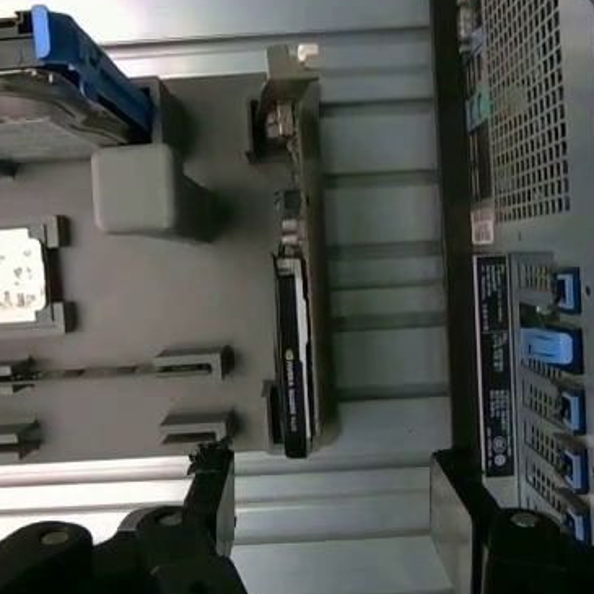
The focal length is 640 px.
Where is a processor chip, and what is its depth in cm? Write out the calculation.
Location: (4, 267)
Opposite edges: (2, 229), (7, 323)
Apparent size = √((7 - 2)² + (323 - 229)²) = 94 px
Actual size ≈ 5.1 cm
Distance = focal length × actual size / apparent size = 640 × 5.1 / 94 = 34.7 cm
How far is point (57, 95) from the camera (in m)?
0.23
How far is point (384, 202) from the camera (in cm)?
35.7
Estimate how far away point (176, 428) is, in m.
0.34
